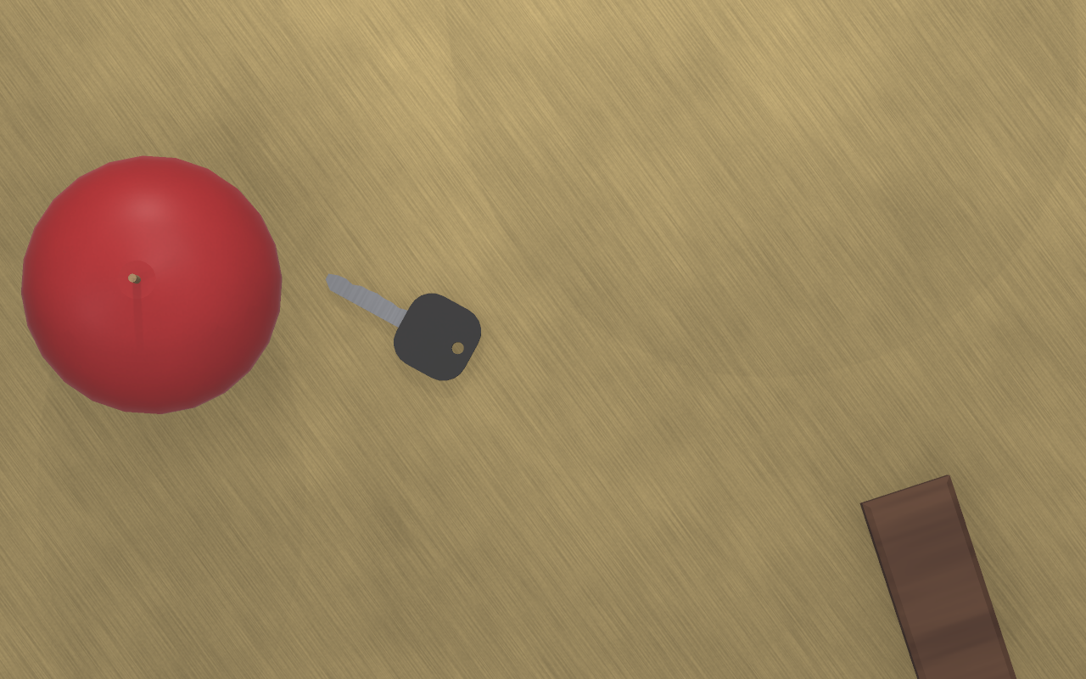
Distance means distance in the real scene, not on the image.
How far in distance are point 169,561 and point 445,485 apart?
0.09m

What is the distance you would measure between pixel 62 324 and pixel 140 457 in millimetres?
80

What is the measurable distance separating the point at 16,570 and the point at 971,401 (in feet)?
1.04

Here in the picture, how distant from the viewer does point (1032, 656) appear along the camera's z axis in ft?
3.38

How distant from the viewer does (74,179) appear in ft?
3.39

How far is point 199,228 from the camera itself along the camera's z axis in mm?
964

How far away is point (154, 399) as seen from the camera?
3.203ft

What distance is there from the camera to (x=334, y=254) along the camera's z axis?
103.3 centimetres

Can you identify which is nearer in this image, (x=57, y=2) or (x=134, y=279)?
(x=134, y=279)

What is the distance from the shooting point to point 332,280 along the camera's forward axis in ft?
3.38

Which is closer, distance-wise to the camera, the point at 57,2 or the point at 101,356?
the point at 101,356

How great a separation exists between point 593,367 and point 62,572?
0.19 meters

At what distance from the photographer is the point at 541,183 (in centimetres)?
103.4

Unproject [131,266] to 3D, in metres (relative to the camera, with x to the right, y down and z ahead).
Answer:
(-0.126, -0.022, 0.958)

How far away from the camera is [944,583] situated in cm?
101.8

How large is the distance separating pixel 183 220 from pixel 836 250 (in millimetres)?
218

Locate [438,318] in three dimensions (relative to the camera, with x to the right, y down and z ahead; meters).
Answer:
(-0.034, -0.007, 1.029)

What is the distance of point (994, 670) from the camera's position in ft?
3.34

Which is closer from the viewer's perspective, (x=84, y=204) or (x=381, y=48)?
(x=84, y=204)

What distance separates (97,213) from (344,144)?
0.10 metres

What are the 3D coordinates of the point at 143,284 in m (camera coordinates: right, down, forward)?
(-0.122, -0.017, 0.958)
